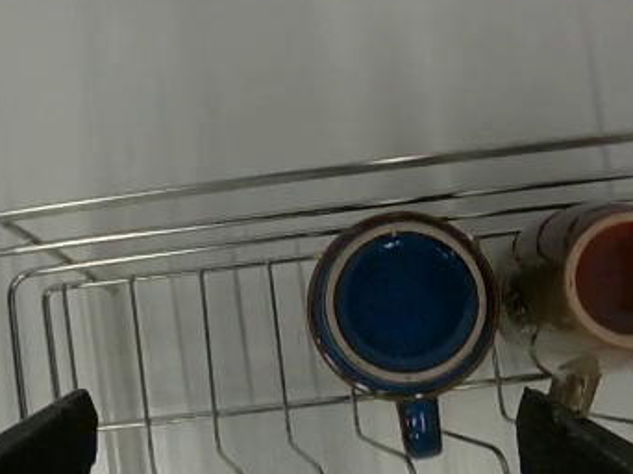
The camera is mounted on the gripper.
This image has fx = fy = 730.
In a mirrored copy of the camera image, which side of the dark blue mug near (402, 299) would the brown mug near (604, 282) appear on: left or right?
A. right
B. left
B
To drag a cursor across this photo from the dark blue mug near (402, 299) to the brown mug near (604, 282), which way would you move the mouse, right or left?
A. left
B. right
B
